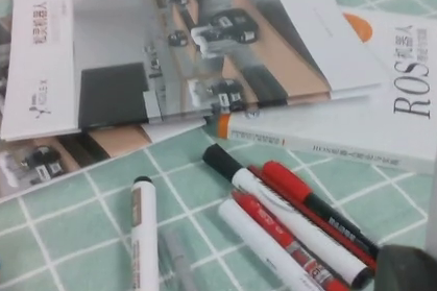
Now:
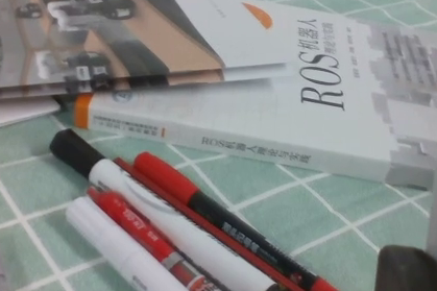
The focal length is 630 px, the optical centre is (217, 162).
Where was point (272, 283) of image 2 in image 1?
[364, 266]
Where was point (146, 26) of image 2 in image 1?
[268, 49]
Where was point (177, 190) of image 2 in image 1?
[295, 192]
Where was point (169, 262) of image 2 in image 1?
[291, 248]
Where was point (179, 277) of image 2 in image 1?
[298, 260]
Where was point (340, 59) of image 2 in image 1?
[430, 67]
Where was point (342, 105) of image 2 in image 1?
[428, 114]
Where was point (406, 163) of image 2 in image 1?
out of view
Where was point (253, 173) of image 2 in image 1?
[353, 174]
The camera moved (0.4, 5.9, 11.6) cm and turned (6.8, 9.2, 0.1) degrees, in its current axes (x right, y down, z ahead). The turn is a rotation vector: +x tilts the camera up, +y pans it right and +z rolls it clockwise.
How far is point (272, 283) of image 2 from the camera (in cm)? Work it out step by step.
Match in image 1: (364, 266)
Lens distortion: small
Without the rotation = (364, 266) rotated by (-6.8, -9.2, -0.1) degrees = (263, 341)
Shift in y = 341 - 283 = 58 px
Pixels from centre = 341 - 162 = 179 px
Depth = (focal length * move down - pixels from centre * move ahead) / shift = (630 * 5.9 - 179 * 11.6) / 58 = (3717 - 2076.4) / 58 = 1640.6 / 58 = 28.3 cm
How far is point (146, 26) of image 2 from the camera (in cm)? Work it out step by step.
Match in image 1: (268, 49)
Lens distortion: small
Without the rotation = (268, 49) rotated by (-6.8, -9.2, -0.1) degrees = (166, 125)
Shift in y = 125 - 26 = 99 px
Pixels from centre = 125 - 162 = -37 px
Depth = (focal length * move down - pixels from centre * move ahead) / shift = (630 * 5.9 - (-37) * 11.6) / 99 = (3717 - (-429.2)) / 99 = 4146.2 / 99 = 41.9 cm
